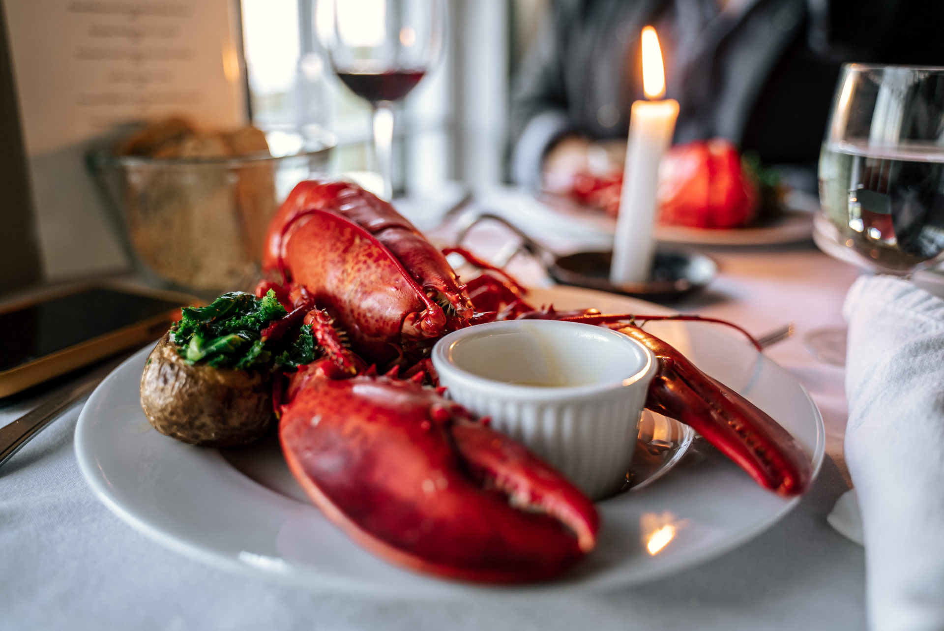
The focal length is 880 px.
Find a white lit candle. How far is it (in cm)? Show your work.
Pixel: (642, 170)
Endpoints: (629, 282), (653, 28)
Apparent span = √((653 − 629)² + (282 − 28)²) = 255 px
Physical span ≈ 17.8 cm
Distance from the camera = focal length × physical span / apparent span = 880 × 17.8 / 255 = 61.4 cm
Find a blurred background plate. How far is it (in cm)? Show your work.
Pixel: (702, 236)
Endpoints: (538, 200), (812, 226)
Apparent span = √((812 − 538)² + (226 − 200)²) = 275 px
Physical span ≈ 24.2 cm
Distance from the camera = focal length × physical span / apparent span = 880 × 24.2 / 275 = 77.4 cm
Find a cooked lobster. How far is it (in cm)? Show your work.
Pixel: (429, 437)
Endpoints: (267, 286), (792, 494)
Apparent span = √((792 − 267)² + (494 − 286)²) = 565 px
Physical span ≈ 20.6 cm
Distance from the camera = focal length × physical span / apparent span = 880 × 20.6 / 565 = 32.1 cm
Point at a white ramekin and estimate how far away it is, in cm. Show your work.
Pixel: (563, 405)
Endpoints: (442, 339), (636, 432)
Apparent span = √((636 − 442)² + (432 − 339)²) = 215 px
Physical span ≈ 8.3 cm
Distance from the camera = focal length × physical span / apparent span = 880 × 8.3 / 215 = 34.0 cm
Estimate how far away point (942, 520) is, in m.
0.286
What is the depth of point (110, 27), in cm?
64.9
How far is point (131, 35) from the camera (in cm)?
66.6
